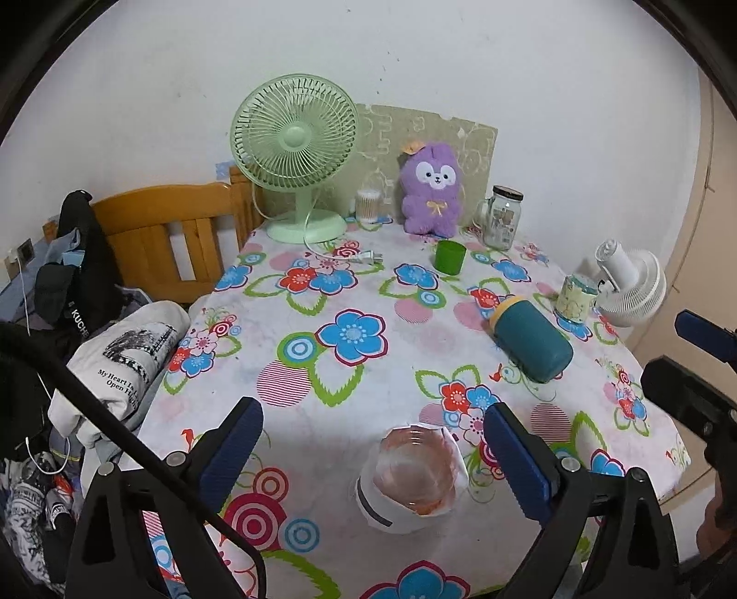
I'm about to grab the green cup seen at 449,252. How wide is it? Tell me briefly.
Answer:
I'd put it at 5 cm.
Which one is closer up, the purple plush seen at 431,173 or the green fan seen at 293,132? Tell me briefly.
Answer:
That's the green fan.
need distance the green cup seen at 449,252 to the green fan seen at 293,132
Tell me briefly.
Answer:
About 32 cm.
